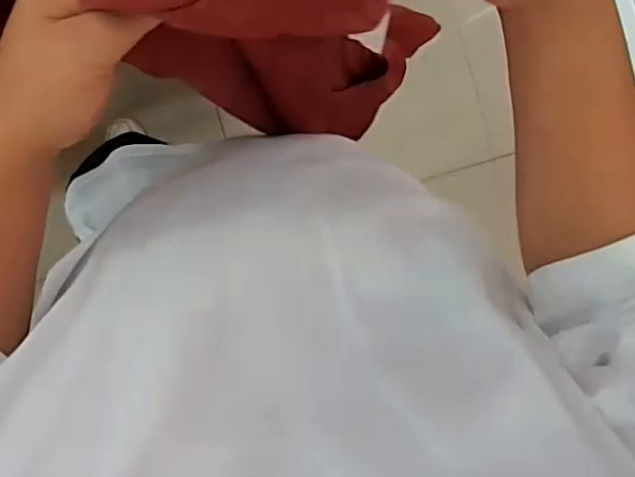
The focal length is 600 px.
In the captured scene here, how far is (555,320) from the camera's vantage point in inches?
12.27

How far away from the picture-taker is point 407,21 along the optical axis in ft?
2.208

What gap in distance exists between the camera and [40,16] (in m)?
0.216

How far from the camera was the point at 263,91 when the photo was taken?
1.137ft

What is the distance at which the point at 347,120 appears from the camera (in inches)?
19.52
